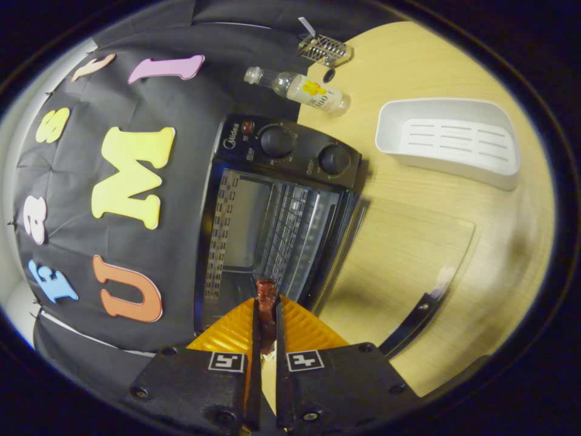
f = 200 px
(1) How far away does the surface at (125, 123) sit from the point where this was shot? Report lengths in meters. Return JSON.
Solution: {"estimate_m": 0.382}
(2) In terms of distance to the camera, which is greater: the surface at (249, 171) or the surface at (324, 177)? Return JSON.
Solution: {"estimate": "surface at (324, 177)"}
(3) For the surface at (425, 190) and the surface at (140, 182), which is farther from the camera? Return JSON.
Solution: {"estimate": "surface at (140, 182)"}
